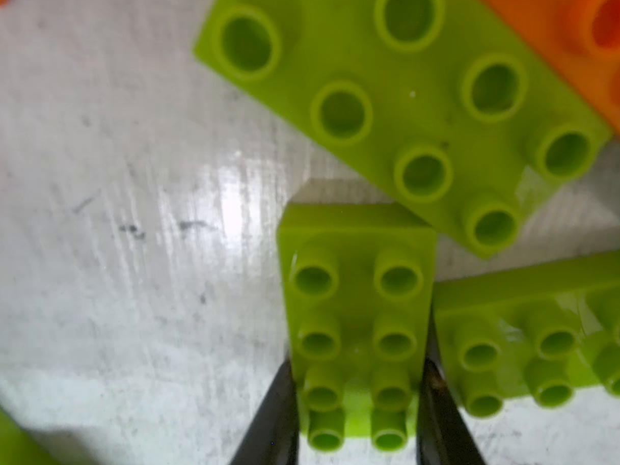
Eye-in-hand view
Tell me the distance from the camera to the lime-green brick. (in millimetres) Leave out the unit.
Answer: 77
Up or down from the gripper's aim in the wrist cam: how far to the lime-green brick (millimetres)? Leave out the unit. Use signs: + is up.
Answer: 33
